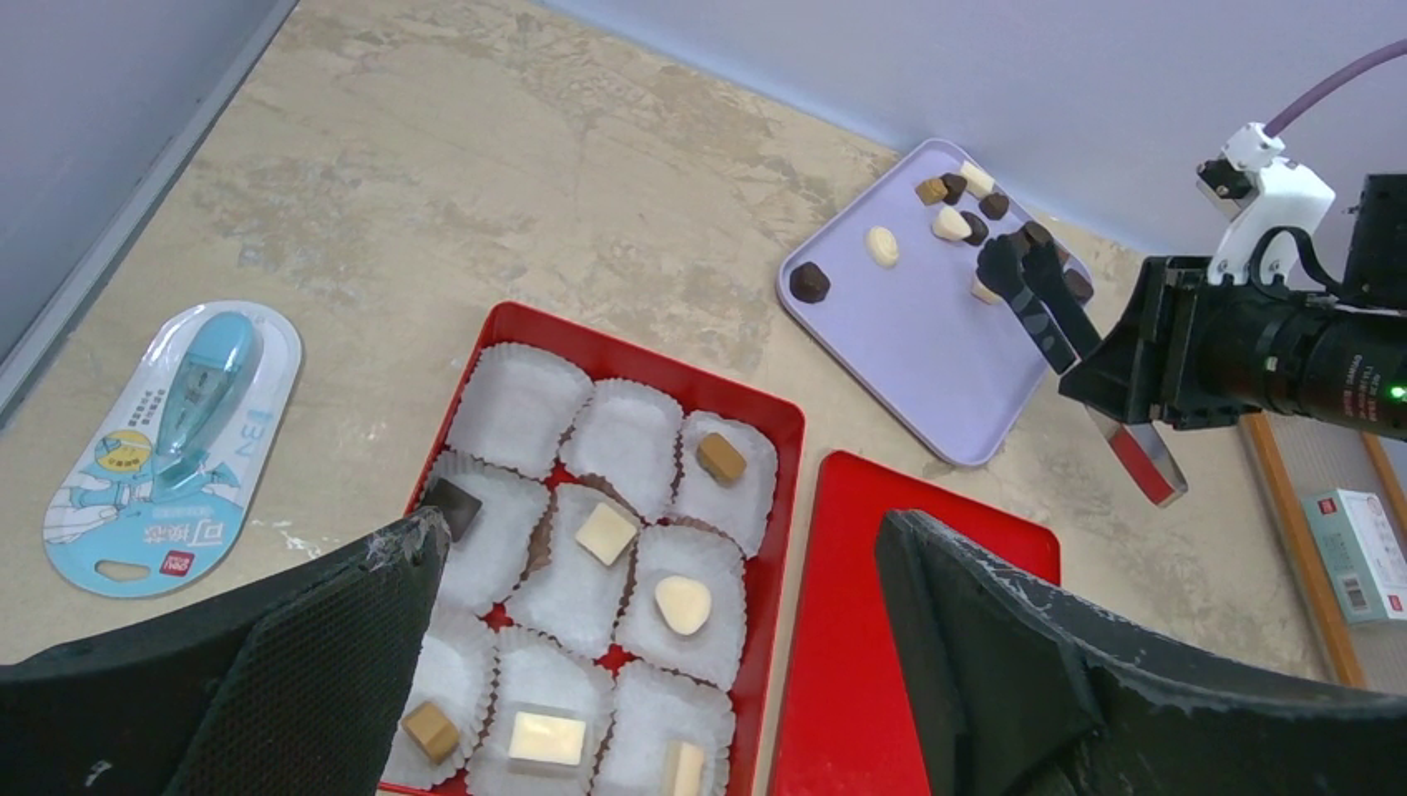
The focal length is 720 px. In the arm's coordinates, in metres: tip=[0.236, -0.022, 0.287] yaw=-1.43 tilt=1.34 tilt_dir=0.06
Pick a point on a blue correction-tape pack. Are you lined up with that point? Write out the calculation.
Blue correction-tape pack: pixel (166, 440)
Where the gripper would land if it went straight down: (532, 679)
Offset right in the picture ≈ -0.194 m
Offset up in the picture ≈ 0.104 m
Picture right, in the arm's axes = (cos(yaw), sin(yaw)) = (cos(-1.43), sin(-1.43)) = (0.140, -0.990)
Picture up, in the arm's axes = (-sin(yaw), cos(yaw)) = (0.990, 0.140)
Move = offset right × picture right + offset up × picture up = -0.194 × (0.140, -0.990) + 0.104 × (0.990, 0.140) = (0.076, 0.207) m
Goal = tip + move = (0.236, -0.022) + (0.076, 0.207) = (0.312, 0.185) m
Distance to move = √(0.076² + 0.207²) = 0.221 m
Lined up (within 0.02 m)? 0.221 ≥ 0.02, so no
